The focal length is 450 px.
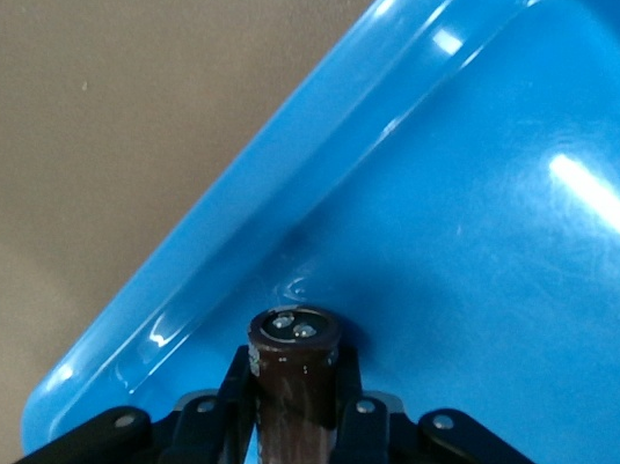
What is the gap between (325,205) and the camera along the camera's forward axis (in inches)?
5.58

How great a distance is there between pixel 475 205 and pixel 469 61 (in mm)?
41

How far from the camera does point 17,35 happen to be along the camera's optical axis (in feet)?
0.51

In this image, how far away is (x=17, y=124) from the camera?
166 mm

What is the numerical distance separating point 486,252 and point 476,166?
0.089 feet

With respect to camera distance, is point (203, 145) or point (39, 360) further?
point (39, 360)

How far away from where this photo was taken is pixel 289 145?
110 millimetres

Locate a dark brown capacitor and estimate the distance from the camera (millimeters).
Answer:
(296, 382), 132 millimeters

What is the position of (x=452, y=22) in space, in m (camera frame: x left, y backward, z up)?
(-0.036, -0.110, 0.053)

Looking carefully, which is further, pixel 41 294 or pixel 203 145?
pixel 41 294

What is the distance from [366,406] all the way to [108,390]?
0.10m

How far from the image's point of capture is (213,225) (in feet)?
0.39

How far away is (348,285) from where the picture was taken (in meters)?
0.15

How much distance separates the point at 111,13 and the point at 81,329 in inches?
4.75

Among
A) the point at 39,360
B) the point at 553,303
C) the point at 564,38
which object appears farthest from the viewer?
the point at 39,360

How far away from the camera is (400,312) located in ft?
0.48

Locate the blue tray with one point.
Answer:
[298,185]

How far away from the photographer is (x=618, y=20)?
0.11m

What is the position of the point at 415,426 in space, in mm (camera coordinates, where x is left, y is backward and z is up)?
(-28, -117, -51)
